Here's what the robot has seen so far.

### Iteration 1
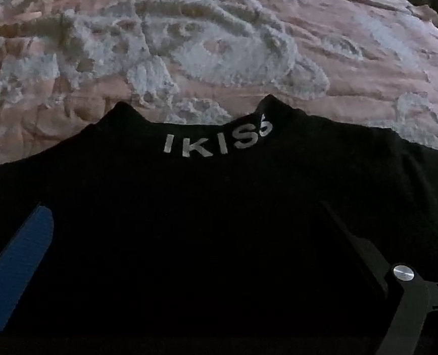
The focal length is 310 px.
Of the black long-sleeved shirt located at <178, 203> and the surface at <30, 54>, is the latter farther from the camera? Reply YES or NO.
YES


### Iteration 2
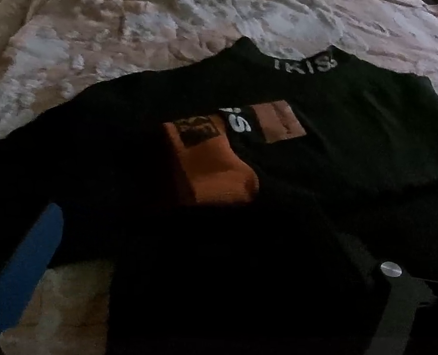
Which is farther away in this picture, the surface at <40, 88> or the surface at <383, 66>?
The farther one is the surface at <383, 66>.

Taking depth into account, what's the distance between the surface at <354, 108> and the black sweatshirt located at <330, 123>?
I'd say 4 cm.

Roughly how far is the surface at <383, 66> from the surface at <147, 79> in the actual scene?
roughly 33 cm

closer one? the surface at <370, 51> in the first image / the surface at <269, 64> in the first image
Looks like the surface at <269, 64> in the first image.


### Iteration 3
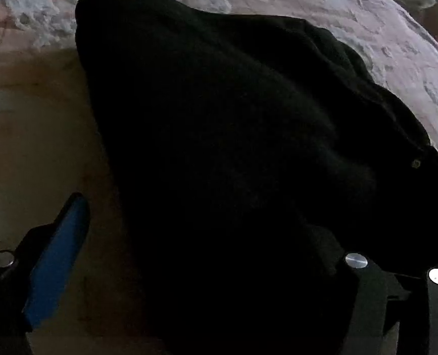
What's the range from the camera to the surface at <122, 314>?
Close to 13 cm.

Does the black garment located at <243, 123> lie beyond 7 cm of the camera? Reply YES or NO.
YES

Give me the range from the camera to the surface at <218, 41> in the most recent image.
It's roughly 17 cm from the lens.

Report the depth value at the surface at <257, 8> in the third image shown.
30 cm or so.

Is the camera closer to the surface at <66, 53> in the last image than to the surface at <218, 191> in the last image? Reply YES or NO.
NO

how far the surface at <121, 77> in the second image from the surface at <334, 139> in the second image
Looks like 21 cm.

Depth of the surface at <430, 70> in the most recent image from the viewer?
About 35 cm from the camera.

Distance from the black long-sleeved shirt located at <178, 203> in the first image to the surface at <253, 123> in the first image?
~9 cm

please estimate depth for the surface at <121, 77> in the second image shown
Roughly 27 cm from the viewpoint.

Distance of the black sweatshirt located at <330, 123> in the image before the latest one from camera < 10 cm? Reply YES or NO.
NO

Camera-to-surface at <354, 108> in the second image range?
30 cm from the camera.

